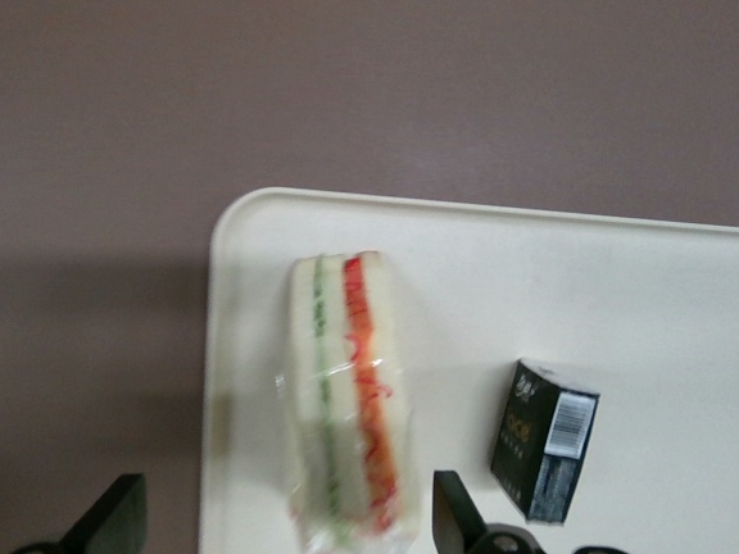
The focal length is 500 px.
measured depth of the tray @ (663, 337) (inches) ... 12.5
range to the spot at (331, 193) (inches) ... 11.1
closer: the spot at (167, 57) or the spot at (454, 545) ... spot at (454, 545)
the spot at (638, 289) camera depth (inches) ... 12.4
depth to the spot at (1, 121) (inches) ... 10.2
the spot at (289, 336) depth (from camera) (inches) ... 10.1
the spot at (545, 5) distance from viewpoint (inches) ... 11.5
